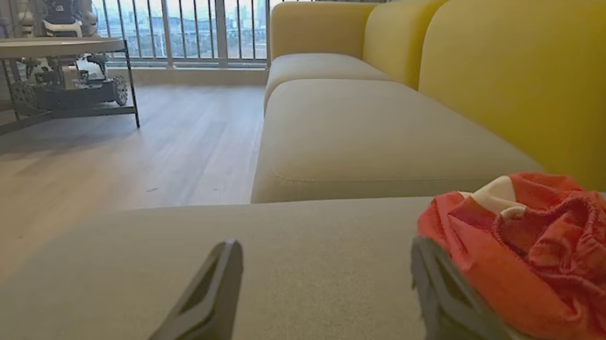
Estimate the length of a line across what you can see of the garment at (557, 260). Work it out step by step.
True size ≈ 11.5 cm
Edge pixels: (529, 334), (584, 191)
Size in the image = √((584 − 529)² + (334 − 191)²) = 153 px
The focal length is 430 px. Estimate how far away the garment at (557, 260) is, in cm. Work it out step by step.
Distance = focal length × true size / size in the image = 430 × 11.5 / 153 = 32.3 cm
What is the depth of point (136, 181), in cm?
166.0
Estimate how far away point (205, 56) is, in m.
3.940
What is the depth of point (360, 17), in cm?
280.5
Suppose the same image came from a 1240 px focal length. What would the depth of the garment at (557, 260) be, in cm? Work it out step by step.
Distance = focal length × true size / size in the image = 1240 × 11.5 / 153 = 93.2 cm
